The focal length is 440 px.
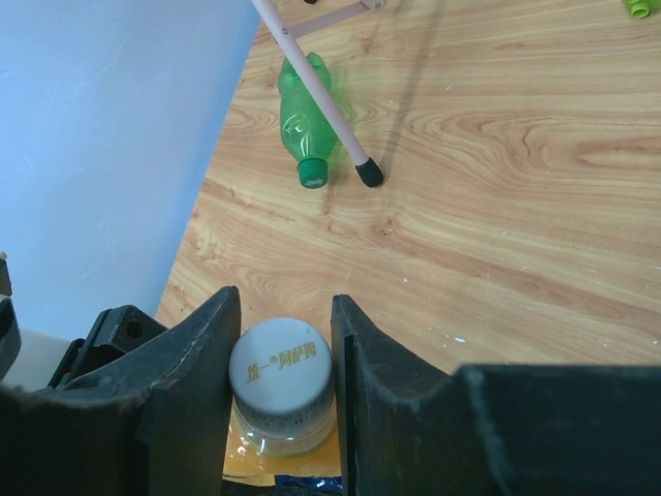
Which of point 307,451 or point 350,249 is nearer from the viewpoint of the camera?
point 307,451

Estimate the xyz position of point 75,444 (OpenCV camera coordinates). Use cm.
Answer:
(-2.9, 2.2, 4.8)

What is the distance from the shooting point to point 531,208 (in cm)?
31.7

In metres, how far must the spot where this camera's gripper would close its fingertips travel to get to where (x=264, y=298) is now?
0.374

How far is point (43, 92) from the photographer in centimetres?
57.7

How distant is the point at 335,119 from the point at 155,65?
41.3cm

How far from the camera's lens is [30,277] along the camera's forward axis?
2.029ft

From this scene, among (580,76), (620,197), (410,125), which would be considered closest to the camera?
(620,197)

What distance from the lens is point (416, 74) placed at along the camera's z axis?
0.429 m

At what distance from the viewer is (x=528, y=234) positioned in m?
0.314

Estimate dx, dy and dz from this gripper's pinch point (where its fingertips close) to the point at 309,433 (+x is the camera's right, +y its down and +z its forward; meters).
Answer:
(0.009, 0.034, -0.026)

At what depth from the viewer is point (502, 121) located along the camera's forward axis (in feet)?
1.150

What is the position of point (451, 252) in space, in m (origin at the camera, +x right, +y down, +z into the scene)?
(0.094, 0.004, 0.353)

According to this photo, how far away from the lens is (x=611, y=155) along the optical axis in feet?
0.947

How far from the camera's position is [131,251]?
697 mm

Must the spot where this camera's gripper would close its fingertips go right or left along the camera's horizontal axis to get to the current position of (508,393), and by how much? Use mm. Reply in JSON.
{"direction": "right", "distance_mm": 28}

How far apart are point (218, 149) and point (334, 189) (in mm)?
312

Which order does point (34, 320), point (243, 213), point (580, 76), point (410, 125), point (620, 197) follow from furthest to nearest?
point (34, 320), point (243, 213), point (410, 125), point (580, 76), point (620, 197)

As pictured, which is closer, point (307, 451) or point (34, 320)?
point (307, 451)

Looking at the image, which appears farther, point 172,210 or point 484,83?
point 172,210

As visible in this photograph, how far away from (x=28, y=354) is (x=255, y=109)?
0.540m

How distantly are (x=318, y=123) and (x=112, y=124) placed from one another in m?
0.366

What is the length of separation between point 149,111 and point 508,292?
587 mm

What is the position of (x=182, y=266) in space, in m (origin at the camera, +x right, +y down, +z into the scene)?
(-0.236, 0.029, 0.691)

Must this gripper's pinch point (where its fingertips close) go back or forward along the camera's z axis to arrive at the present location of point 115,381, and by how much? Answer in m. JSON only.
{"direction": "back", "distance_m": 0.077}

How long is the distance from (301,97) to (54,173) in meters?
0.394

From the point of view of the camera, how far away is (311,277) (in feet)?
1.520
